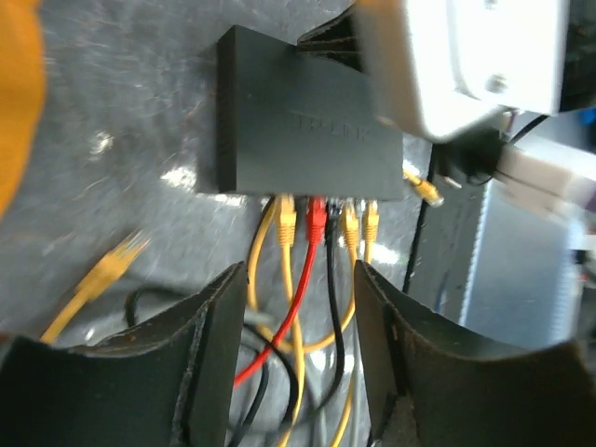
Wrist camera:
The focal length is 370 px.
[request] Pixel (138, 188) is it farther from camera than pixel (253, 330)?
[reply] no
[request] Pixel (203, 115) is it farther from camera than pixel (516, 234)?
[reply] no
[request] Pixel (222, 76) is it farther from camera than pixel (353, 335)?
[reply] no
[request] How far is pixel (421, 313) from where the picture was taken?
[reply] Estimated at 3.7 in.
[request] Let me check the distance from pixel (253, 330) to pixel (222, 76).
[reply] They're about 6.8 in apart.
